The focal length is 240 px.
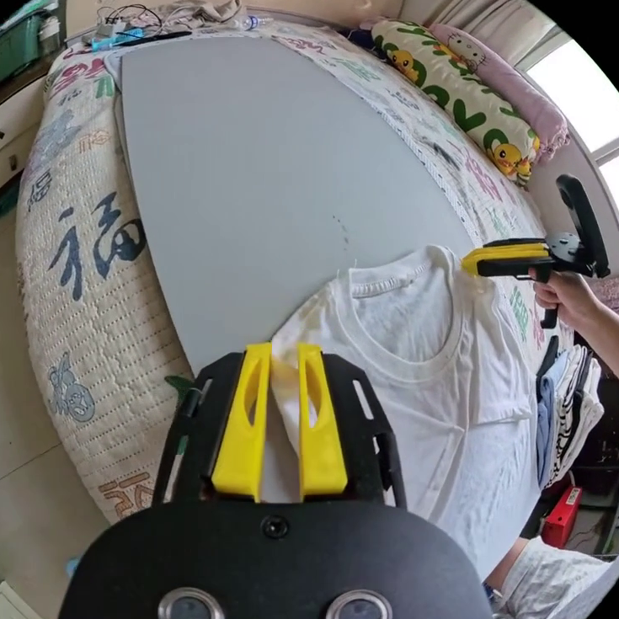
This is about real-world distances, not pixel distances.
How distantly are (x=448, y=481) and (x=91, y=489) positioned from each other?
0.510 metres

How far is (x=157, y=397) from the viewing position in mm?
208

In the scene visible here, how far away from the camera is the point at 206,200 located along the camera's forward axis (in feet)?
0.905

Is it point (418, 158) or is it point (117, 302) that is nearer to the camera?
point (117, 302)

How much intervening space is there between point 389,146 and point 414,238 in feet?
0.896

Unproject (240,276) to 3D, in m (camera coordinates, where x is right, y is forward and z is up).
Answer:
(-0.077, 0.261, 0.038)

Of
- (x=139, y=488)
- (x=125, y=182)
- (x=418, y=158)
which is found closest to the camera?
(x=139, y=488)

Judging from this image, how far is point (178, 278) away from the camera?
0.235 meters

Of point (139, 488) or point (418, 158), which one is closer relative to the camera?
point (139, 488)

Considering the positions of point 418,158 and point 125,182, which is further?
point 418,158

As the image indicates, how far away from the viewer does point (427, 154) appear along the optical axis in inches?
22.29

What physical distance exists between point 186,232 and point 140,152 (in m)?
0.186

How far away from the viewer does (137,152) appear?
261mm

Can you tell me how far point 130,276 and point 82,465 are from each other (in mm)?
243

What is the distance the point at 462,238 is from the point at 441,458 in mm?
441

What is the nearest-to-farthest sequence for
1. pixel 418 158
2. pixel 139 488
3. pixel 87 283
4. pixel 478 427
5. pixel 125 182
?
pixel 139 488 → pixel 87 283 → pixel 125 182 → pixel 478 427 → pixel 418 158

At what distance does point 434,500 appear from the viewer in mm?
260

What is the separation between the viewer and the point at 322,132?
0.406m

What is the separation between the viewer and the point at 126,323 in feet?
0.715

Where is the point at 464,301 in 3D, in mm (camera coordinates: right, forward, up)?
(282, 388, 21)

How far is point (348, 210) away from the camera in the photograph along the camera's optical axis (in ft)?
1.154

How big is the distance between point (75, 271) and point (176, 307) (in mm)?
166

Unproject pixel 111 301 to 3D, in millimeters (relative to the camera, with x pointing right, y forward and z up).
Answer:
(-230, 218, 18)
